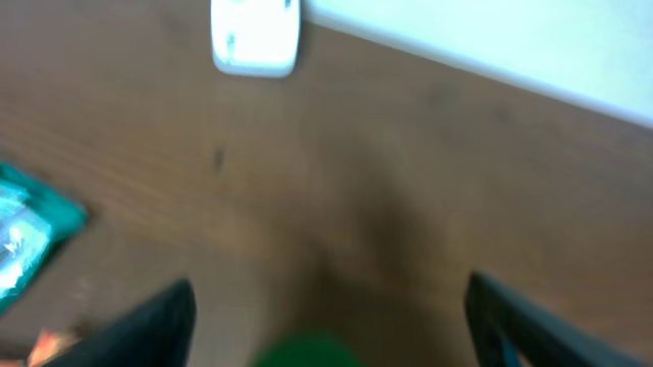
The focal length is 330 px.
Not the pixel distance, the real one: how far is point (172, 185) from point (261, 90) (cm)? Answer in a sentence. The vector from point (172, 185) to point (261, 90) has a length of 14.2 cm.
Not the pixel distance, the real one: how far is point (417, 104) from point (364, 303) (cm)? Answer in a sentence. The vector from point (417, 104) to point (364, 303) has a length of 24.8 cm.
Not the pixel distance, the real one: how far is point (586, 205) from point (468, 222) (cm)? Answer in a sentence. The vector from point (586, 205) to point (468, 222) has a length of 16.0 cm.
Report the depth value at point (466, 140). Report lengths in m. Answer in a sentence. Point (466, 140) sits 0.383 m from the camera.
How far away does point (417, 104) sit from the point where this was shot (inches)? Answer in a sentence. From the viewpoint of this photo, point (417, 104) is 15.7 in away.
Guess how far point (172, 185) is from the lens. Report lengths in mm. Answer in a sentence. From the viewpoint of this photo, point (172, 185) is 279 mm away.
